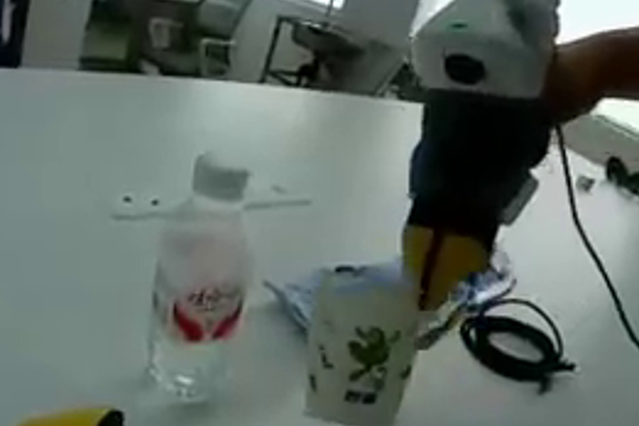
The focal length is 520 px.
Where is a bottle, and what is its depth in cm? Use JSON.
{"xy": [204, 248], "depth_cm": 28.3}
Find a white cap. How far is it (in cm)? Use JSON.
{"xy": [219, 179], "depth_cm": 27.6}
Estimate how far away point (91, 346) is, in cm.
33.1
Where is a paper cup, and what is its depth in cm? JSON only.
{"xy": [361, 339], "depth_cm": 26.3}
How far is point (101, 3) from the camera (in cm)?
476.9
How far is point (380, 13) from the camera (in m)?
3.293
